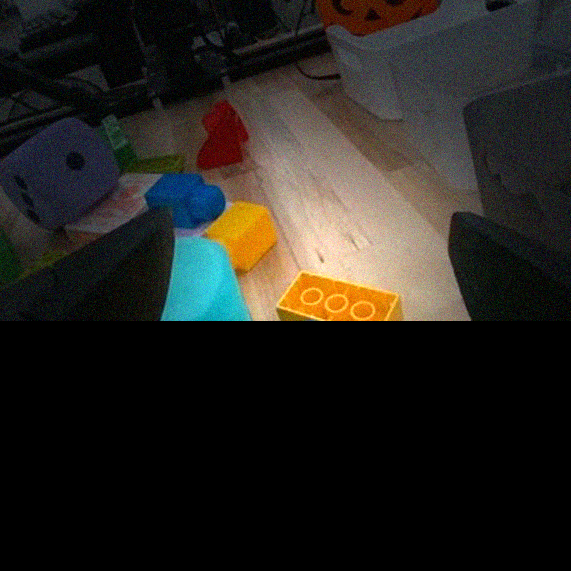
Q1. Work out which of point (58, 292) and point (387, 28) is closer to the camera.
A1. Point (58, 292)

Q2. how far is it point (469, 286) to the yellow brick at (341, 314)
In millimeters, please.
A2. Around 181mm

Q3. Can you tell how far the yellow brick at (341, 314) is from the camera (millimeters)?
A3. Around 270mm

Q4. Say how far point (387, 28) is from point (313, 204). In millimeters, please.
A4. Around 288mm

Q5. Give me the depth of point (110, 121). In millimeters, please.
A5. Around 598mm

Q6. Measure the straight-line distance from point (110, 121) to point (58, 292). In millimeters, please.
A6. Around 568mm

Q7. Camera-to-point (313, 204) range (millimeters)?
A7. Around 407mm

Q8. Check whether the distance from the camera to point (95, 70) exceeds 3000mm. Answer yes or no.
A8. No

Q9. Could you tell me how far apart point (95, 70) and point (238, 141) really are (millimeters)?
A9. Around 780mm

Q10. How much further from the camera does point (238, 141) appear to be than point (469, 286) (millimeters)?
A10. Around 399mm

